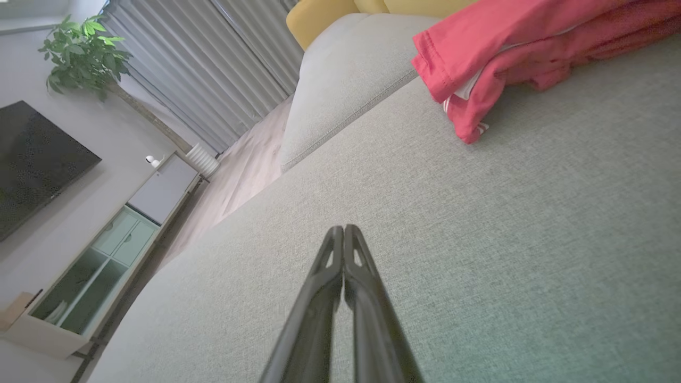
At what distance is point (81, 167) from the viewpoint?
217.8 cm

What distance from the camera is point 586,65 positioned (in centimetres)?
19.8

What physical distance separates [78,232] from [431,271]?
2798 mm

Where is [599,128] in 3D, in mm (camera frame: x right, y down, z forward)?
(166, -54, 161)

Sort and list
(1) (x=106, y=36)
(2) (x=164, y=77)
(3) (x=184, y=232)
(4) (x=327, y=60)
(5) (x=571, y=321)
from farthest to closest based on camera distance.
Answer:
(2) (x=164, y=77) → (1) (x=106, y=36) → (3) (x=184, y=232) → (4) (x=327, y=60) → (5) (x=571, y=321)

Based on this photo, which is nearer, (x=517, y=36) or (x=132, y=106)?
(x=517, y=36)

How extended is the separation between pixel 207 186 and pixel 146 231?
97.4cm

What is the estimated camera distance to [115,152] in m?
2.585

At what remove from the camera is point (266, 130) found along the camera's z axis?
9.748 feet

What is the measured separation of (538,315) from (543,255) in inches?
1.30

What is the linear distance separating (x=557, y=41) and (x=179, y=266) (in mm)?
607

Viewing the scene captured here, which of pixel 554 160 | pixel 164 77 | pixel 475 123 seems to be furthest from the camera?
pixel 164 77

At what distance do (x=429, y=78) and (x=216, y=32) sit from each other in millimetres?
3853

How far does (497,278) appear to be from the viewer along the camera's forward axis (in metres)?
0.148

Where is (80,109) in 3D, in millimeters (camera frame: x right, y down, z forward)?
(-2568, -1015, 2468)

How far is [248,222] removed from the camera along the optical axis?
40.6 centimetres

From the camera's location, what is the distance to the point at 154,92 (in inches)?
135.52

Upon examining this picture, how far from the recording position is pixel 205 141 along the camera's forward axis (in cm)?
392.6

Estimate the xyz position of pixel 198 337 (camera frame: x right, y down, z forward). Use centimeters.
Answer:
(-15.9, 13.9, 28.8)

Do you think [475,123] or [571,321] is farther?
[475,123]

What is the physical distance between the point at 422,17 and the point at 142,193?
2556mm

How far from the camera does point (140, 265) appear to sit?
209.0 cm

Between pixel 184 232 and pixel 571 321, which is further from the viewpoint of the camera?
pixel 184 232
